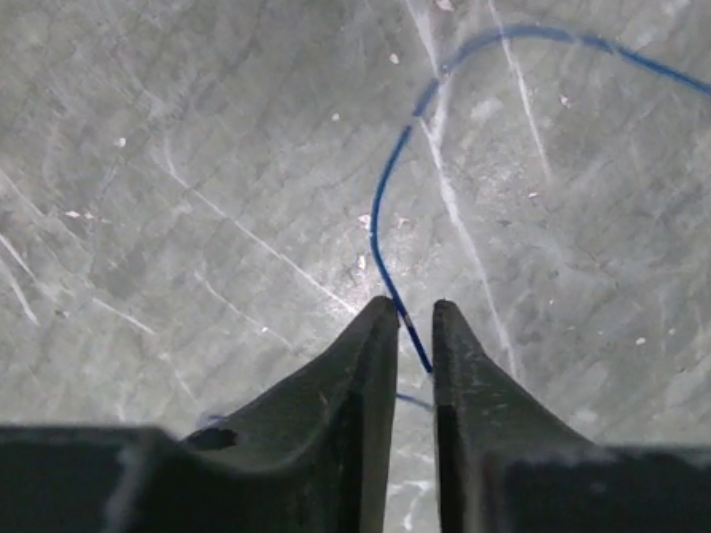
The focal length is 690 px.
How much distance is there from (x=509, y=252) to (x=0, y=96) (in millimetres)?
149

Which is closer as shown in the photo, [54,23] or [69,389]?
[54,23]

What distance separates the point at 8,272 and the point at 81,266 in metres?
0.021

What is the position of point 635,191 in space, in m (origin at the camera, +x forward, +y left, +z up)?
(0.201, -0.086, 0.023)

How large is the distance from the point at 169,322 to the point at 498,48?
0.129m

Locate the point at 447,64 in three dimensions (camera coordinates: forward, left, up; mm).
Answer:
(185, -26, 56)

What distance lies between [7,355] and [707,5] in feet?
0.765

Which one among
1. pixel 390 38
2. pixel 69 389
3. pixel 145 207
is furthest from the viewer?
pixel 69 389

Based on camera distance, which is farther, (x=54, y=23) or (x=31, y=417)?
(x=31, y=417)

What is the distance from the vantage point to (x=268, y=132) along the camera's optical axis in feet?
0.639

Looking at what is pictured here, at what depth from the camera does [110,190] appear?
0.203 meters

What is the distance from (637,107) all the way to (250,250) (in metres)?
0.122

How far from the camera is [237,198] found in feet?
0.669

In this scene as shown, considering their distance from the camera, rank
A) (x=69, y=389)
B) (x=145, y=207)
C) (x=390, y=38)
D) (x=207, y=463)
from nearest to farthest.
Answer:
(x=207, y=463) < (x=390, y=38) < (x=145, y=207) < (x=69, y=389)

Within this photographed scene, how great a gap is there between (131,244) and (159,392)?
53 mm

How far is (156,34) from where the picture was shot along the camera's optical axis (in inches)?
7.21

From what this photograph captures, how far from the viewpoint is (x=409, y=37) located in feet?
0.597

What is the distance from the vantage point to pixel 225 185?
202mm

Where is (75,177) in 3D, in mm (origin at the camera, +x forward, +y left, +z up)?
(201, 77, 25)

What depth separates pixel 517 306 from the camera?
22.0cm

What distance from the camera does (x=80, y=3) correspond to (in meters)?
0.180

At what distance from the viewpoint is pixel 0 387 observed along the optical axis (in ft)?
0.767
